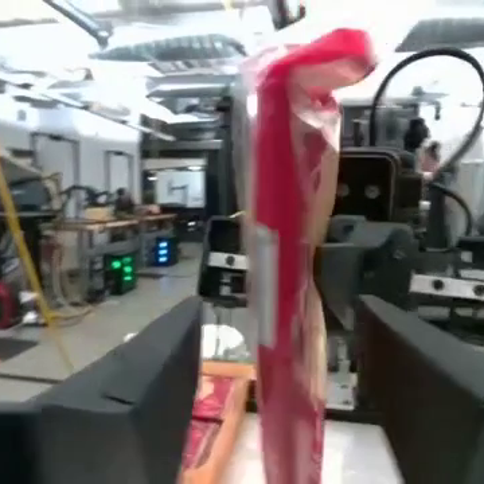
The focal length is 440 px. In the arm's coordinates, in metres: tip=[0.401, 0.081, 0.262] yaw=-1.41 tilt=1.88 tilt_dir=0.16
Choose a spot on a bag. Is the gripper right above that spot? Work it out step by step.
Bag: pixel (291, 256)
Where the gripper would land: (279, 350)
Error right in the image ≈ 0.003 m
Error up in the image ≈ -0.010 m (as if seen from straight overhead; perspective puts the point's pixel above the landing spot)
Image right, in the arm's axes = (cos(yaw), sin(yaw)) = (cos(-1.41), sin(-1.41)) = (0.160, -0.987)
Image up, in the arm's axes = (-sin(yaw), cos(yaw)) = (0.987, 0.160)
Move = error right * image right + error up * image up = 0.003 * (0.160, -0.987) + (-0.010) * (0.987, 0.160) = (-0.009, -0.005) m
New position = tip + move = (0.401, 0.081) + (-0.009, -0.005) = (0.392, 0.076) m
Length of the move = sqrt((-0.009)^2 + (-0.005)^2) = 0.010 m
Lined up (within 0.02 m)? 0.010 < 0.02, so yes
